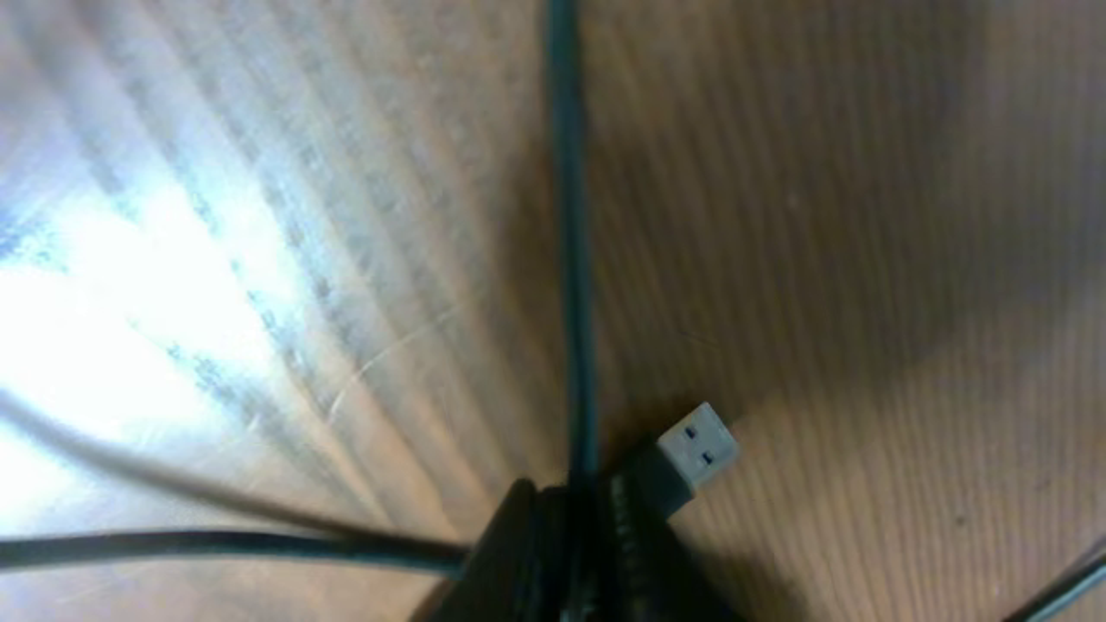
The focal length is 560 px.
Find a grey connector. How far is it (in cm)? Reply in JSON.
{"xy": [697, 443], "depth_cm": 11.3}
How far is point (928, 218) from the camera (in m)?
0.107
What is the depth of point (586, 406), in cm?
10.9
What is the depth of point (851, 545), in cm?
14.2
